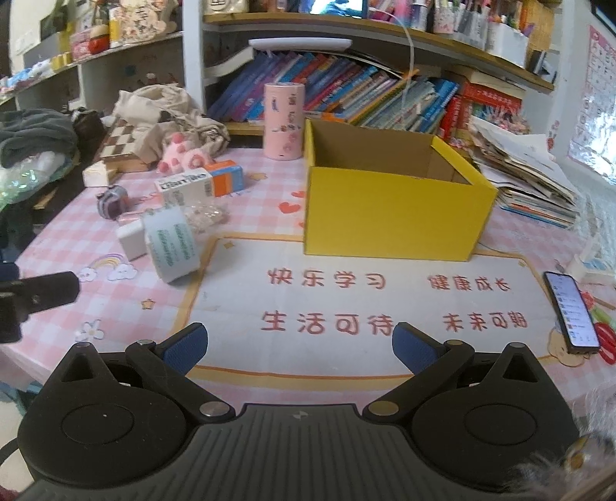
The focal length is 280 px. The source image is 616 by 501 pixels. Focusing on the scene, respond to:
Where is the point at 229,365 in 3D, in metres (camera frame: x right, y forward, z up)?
(-0.061, 0.242, -0.098)

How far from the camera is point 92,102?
2.078ft

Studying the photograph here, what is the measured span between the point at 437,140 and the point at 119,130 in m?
0.687

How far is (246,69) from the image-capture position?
0.600 metres

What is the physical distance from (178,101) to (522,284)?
30.31 inches

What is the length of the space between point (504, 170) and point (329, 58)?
48.6 cm

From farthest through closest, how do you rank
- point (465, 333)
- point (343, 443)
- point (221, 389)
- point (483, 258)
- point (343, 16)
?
point (343, 16)
point (483, 258)
point (465, 333)
point (221, 389)
point (343, 443)

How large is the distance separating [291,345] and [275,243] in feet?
0.501

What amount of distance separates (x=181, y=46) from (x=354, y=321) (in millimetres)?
975

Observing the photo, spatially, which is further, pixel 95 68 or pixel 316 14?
pixel 95 68

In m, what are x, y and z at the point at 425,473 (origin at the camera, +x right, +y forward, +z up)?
(0.021, 0.034, -0.036)

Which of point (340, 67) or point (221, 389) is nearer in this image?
point (221, 389)

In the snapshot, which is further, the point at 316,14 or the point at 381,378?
the point at 316,14

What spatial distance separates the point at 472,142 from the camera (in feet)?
2.168

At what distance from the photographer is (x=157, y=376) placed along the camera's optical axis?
63 millimetres

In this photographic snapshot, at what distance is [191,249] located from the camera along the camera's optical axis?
0.927 feet

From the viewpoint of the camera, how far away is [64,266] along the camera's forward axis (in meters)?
0.320

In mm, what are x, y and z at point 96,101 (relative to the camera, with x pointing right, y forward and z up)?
(-642, 651, 495)

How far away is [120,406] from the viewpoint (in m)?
0.047

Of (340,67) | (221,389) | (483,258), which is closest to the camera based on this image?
(221,389)

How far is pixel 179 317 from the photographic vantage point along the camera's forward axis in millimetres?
278

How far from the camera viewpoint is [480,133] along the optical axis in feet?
1.670

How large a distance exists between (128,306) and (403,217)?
33.3 cm
